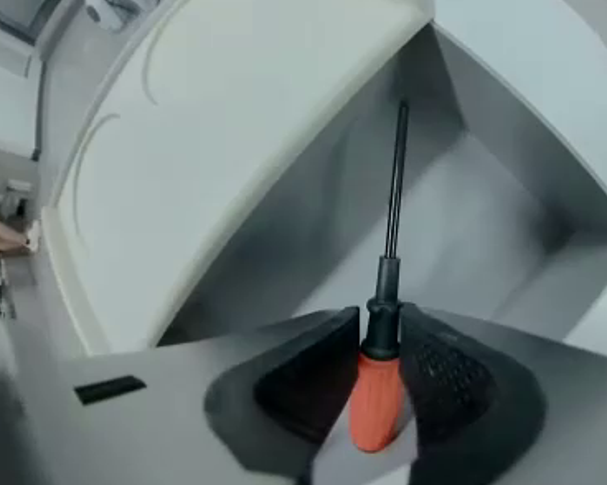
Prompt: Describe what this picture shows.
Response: A gripper with dark fingers holds a screwdriver by its orange and black handle, with the shaft pointing away from the camera. Beyond it is a grey, open container or compartment next to a large cream-white curved surface. A blurry part of a room can be seen along the left side.

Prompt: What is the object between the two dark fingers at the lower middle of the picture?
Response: It is a screwdriver with an orange and black handle.

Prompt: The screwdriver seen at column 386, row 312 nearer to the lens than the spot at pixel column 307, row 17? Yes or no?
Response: no

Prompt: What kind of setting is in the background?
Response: An indoor room

